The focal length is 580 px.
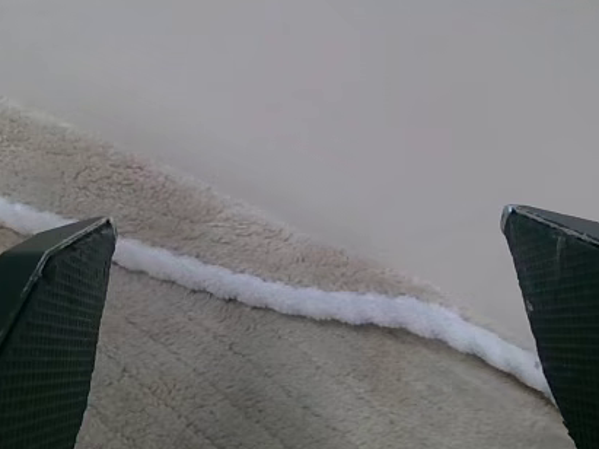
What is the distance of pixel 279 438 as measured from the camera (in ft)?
0.476

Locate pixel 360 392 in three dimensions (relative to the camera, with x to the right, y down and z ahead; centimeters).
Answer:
(1.6, 4.4, 15.5)

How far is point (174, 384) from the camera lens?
0.150m

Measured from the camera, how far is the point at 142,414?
14.3 centimetres

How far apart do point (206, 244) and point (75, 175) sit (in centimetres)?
5.4

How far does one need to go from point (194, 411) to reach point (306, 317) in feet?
0.136

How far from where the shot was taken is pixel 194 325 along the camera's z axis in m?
0.163

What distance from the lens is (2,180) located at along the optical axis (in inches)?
7.35

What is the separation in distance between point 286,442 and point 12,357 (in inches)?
3.76

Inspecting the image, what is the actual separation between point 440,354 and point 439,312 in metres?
0.012

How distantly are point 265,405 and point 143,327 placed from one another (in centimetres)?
4.0

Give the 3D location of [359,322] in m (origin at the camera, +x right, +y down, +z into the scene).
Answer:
(0.017, 0.028, 0.165)

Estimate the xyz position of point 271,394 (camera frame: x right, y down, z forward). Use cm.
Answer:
(-0.7, 4.4, 15.2)

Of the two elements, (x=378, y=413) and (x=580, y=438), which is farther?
(x=378, y=413)

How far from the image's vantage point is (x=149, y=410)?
0.474ft

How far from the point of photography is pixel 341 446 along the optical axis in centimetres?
14.5

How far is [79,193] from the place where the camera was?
18.7cm

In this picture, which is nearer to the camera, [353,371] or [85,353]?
[85,353]

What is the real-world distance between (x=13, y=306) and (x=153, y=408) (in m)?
0.088

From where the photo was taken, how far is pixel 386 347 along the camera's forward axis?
0.165 meters

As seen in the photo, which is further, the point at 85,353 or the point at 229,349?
the point at 229,349
